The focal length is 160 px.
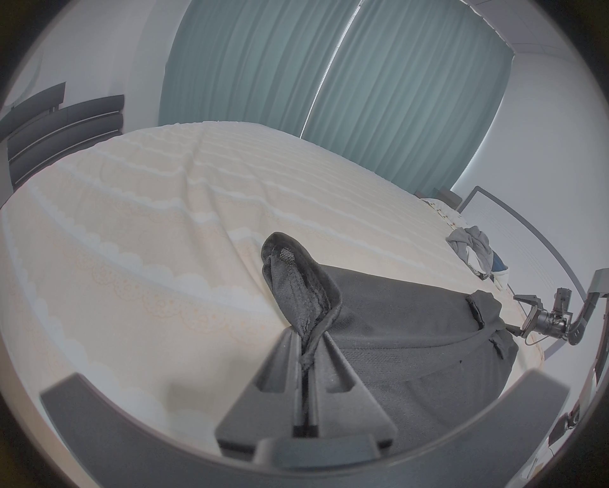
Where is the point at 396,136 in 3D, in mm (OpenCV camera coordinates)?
(856, -992, 1218)

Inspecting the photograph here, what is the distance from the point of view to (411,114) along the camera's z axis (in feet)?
3.491

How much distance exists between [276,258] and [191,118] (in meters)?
2.041

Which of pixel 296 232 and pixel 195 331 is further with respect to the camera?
pixel 296 232

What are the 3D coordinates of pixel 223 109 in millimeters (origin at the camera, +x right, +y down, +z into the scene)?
(-749, -1269, 1187)

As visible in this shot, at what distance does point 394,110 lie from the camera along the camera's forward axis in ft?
3.528

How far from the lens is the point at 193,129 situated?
401mm

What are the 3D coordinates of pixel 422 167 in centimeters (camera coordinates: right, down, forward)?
(121.4, -78.6, 136.0)

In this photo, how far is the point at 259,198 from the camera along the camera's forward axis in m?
0.227

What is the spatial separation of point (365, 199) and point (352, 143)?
1213 millimetres

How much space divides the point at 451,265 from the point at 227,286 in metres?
0.539

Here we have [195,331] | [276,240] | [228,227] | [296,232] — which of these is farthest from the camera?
[296,232]

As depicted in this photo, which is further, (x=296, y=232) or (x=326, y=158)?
(x=326, y=158)

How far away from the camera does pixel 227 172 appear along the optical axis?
0.253 m

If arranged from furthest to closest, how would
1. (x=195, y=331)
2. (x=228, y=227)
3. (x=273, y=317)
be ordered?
(x=228, y=227)
(x=273, y=317)
(x=195, y=331)

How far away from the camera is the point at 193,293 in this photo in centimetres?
9.9

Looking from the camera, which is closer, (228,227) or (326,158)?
(228,227)

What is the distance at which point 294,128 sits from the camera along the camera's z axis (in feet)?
4.237

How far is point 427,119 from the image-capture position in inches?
41.60

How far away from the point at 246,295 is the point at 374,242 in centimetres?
22.4

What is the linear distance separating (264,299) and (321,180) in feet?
1.179

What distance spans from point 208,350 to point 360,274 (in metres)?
0.158

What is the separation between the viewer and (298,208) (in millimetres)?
251
